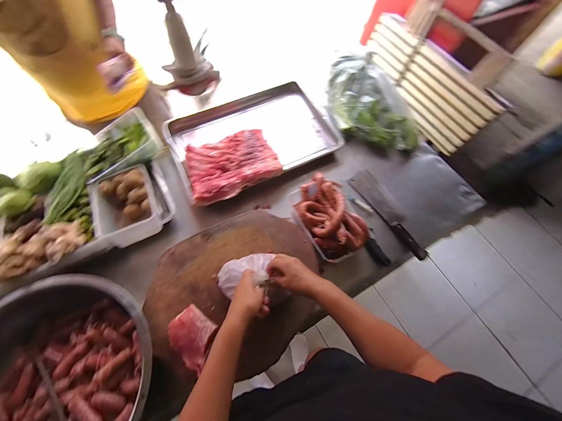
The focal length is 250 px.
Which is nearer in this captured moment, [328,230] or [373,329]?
[373,329]

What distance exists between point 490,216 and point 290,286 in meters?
1.767

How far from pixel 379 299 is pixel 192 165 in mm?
1146

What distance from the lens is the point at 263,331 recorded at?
598 millimetres

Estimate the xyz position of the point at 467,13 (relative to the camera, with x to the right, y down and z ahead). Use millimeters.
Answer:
(859, -909, 1143)

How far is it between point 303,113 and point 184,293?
77.3 centimetres

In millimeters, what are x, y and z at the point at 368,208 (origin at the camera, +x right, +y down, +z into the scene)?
(291, -7, 825)

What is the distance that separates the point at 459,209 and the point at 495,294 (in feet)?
2.812

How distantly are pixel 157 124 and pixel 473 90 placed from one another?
1.448m

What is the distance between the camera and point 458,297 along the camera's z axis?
1.345 m

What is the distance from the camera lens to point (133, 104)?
979 millimetres

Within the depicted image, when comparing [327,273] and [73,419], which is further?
[327,273]

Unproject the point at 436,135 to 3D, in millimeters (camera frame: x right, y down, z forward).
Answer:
(859, -413, 1371)

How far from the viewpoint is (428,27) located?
4.082 ft

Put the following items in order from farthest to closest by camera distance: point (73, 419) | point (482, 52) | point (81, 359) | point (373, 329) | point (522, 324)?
point (522, 324)
point (482, 52)
point (81, 359)
point (73, 419)
point (373, 329)

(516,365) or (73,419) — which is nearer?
(73,419)

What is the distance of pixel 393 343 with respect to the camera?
413 mm

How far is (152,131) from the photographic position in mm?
807

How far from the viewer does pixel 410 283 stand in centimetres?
130.2

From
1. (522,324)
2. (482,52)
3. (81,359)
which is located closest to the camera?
(81,359)

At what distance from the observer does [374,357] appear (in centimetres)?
41.0

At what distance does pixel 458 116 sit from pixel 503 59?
265 millimetres

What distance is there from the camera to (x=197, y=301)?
639 millimetres
